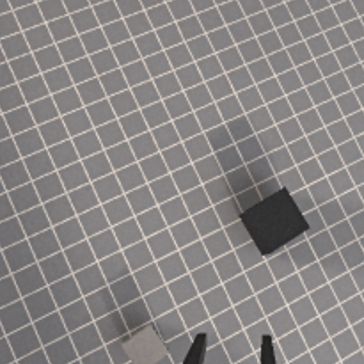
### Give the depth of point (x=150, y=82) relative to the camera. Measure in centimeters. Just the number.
47.1

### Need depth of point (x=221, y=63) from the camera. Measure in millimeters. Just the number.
475

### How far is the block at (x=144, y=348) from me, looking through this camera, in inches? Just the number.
16.7

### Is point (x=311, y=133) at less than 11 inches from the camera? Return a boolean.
False

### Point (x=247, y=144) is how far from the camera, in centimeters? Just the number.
46.8

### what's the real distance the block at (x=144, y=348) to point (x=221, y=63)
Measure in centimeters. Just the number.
20.3

